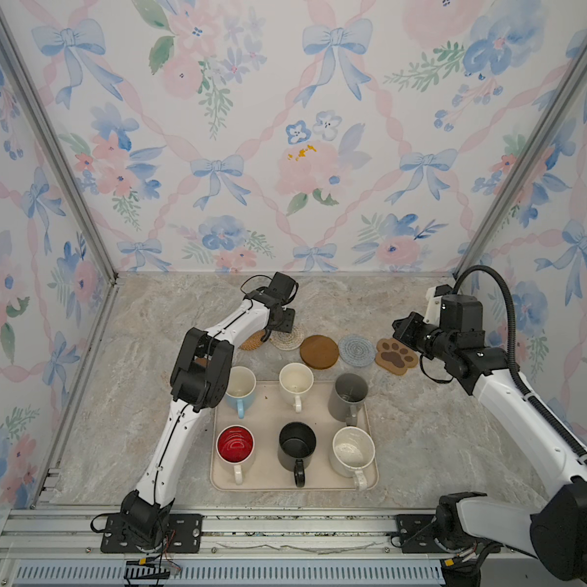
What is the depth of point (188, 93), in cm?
83.7
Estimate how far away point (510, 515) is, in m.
0.528
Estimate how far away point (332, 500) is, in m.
0.797
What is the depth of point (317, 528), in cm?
77.2
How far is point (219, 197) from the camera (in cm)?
104.3
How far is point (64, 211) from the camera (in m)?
0.993
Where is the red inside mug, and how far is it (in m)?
(235, 443), 0.849 m
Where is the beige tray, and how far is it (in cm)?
(264, 474), 83.3 cm
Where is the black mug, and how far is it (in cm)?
(296, 446), 86.0 cm
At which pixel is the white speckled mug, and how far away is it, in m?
(352, 449), 0.852 m
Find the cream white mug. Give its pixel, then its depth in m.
(295, 378), 0.928 m
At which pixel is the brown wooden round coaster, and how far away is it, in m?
(319, 351), 1.042 m
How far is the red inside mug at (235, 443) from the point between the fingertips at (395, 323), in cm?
46.2
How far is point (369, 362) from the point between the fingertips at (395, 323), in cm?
21.1
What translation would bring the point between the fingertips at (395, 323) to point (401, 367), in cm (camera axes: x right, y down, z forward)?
7.6, 12.7, 16.3
